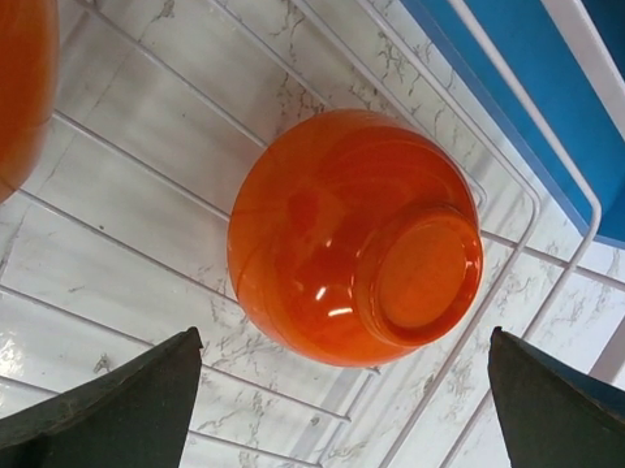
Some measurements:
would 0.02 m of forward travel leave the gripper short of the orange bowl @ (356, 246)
yep
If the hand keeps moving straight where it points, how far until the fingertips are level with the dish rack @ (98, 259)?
~5.5 cm
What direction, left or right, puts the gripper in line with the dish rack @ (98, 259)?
left
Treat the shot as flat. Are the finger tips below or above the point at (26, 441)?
above
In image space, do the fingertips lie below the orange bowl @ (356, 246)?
yep
